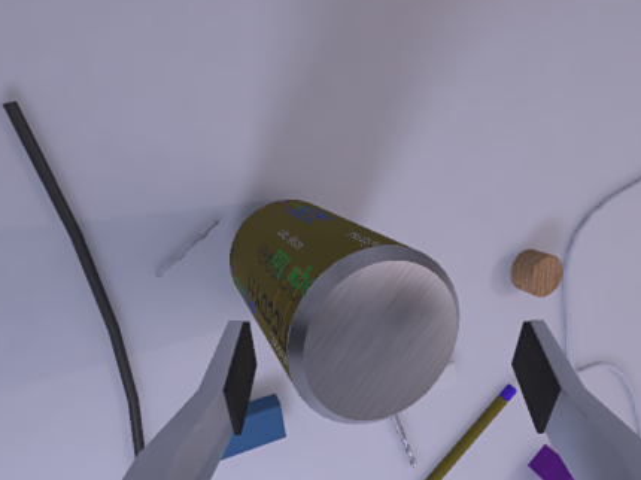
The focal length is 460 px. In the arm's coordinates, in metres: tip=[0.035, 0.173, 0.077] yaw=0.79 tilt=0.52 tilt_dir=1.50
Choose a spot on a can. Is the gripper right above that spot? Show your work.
Can: pixel (345, 309)
Where the gripper would land: (370, 329)
Error right in the picture ≈ -0.009 m
Error up in the picture ≈ 0.008 m
Picture right, in the arm's axes = (cos(yaw), sin(yaw)) = (cos(0.79), sin(0.79)) = (0.704, 0.710)
Picture up, in the arm's axes = (-sin(yaw), cos(yaw)) = (-0.710, 0.704)
Move = error right × picture right + error up × picture up = -0.009 × (0.704, 0.710) + 0.008 × (-0.710, 0.704) = (-0.012, -0.001) m
Goal = tip + move = (0.035, 0.173) + (-0.012, -0.001) = (0.023, 0.172) m
Length of the move = √((-0.012)² + (-0.001)²) = 0.012 m
Lined up (within 0.02 m)? 0.012 < 0.02, so yes
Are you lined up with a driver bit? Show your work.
Driver bit: pixel (187, 248)
Where the gripper would land: (370, 329)
Error right in the picture ≈ -0.047 m
Error up in the picture ≈ 0.004 m
Picture right, in the arm's axes = (cos(yaw), sin(yaw)) = (cos(0.79), sin(0.79)) = (0.704, 0.710)
Picture up, in the arm's axes = (-sin(yaw), cos(yaw)) = (-0.710, 0.704)
Move = error right × picture right + error up × picture up = -0.047 × (0.704, 0.710) + 0.004 × (-0.710, 0.704) = (-0.036, -0.031) m
Goal = tip + move = (0.035, 0.173) + (-0.036, -0.031) = (-0.001, 0.142) m
Length of the move = √((-0.036)² + (-0.031)²) = 0.048 m
Lined up (within 0.02 m)? 0.048 ≥ 0.02, so no
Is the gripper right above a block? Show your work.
Block: pixel (258, 427)
Where the gripper would land: (370, 329)
Error right in the picture ≈ -0.020 m
Error up in the picture ≈ -0.104 m
Picture right, in the arm's axes = (cos(yaw), sin(yaw)) = (cos(0.79), sin(0.79)) = (0.704, 0.710)
Picture up, in the arm's axes = (-sin(yaw), cos(yaw)) = (-0.710, 0.704)
Move = error right × picture right + error up × picture up = -0.020 × (0.704, 0.710) + (-0.104) × (-0.710, 0.704) = (0.060, -0.087) m
Goal = tip + move = (0.035, 0.173) + (0.060, -0.087) = (0.095, 0.086) m
Length of the move = √(0.060² + (-0.087)²) = 0.106 m
Lined up (within 0.02 m)? 0.106 ≥ 0.02, so no
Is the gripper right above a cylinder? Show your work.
Cylinder: pixel (535, 273)
Where the gripper would land: (370, 329)
Error right in the picture ≈ 0.176 m
Error up in the picture ≈ -0.033 m (measured parallel to the ground, though from here the point appears above the landing spot)
Picture right, in the arm's axes = (cos(yaw), sin(yaw)) = (cos(0.79), sin(0.79)) = (0.704, 0.710)
Picture up, in the arm's axes = (-sin(yaw), cos(yaw)) = (-0.710, 0.704)
Move = error right × picture right + error up × picture up = 0.176 × (0.704, 0.710) + (-0.033) × (-0.710, 0.704) = (0.147, 0.102) m
Goal = tip + move = (0.035, 0.173) + (0.147, 0.102) = (0.182, 0.275) m
Length of the move = √(0.147² + 0.102²) = 0.179 m
Lined up (within 0.02 m)? 0.179 ≥ 0.02, so no
